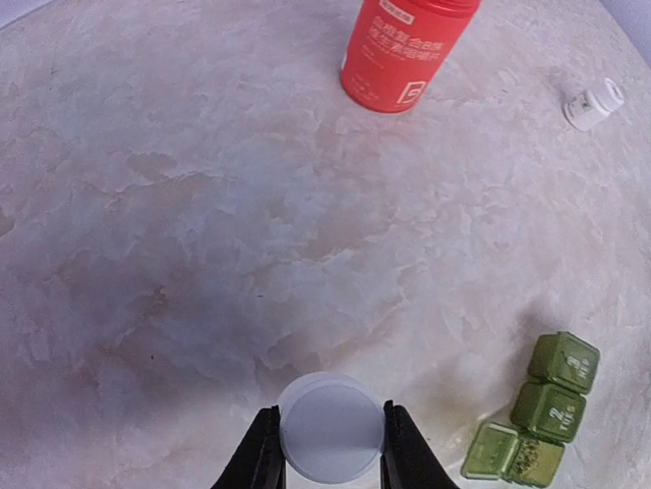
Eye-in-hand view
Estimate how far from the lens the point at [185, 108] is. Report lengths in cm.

Approximately 18.5 cm

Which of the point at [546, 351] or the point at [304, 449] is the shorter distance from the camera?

The point at [304, 449]

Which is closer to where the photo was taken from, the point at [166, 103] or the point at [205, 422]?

The point at [205, 422]

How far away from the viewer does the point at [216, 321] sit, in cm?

Approximately 16.1 cm

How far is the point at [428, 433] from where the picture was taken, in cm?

Approximately 16.4 cm

